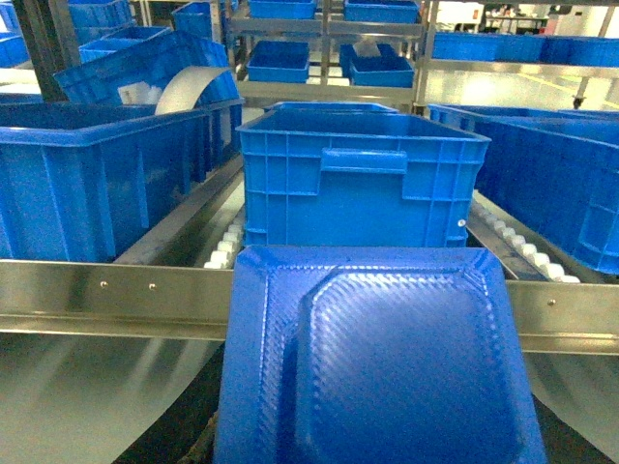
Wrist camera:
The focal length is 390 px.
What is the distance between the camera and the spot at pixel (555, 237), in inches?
23.2
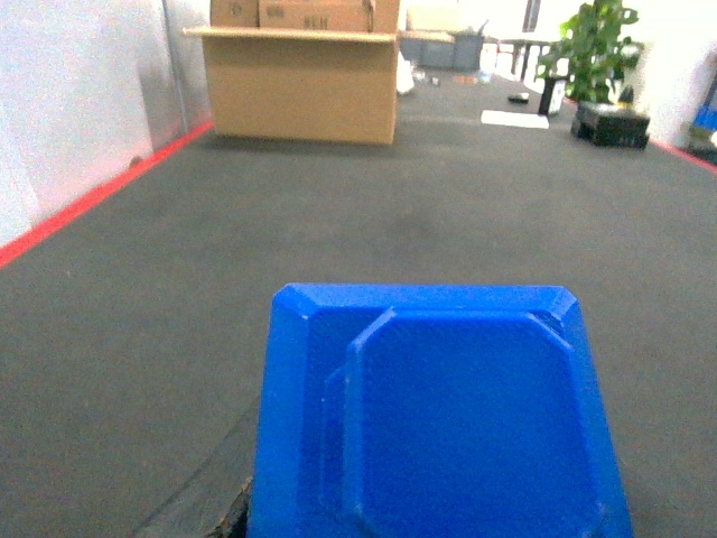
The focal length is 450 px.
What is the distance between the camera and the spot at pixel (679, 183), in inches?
38.9
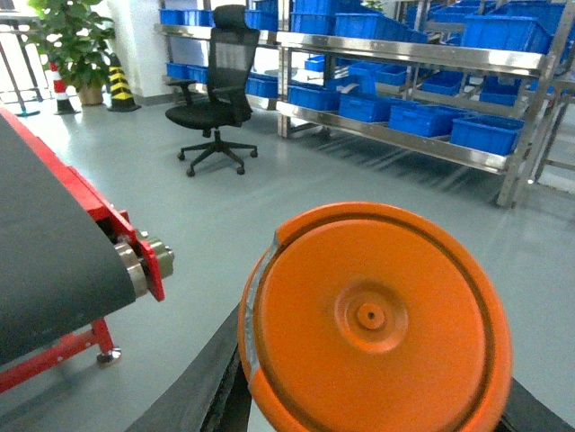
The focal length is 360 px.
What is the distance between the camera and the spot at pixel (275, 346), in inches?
2.6
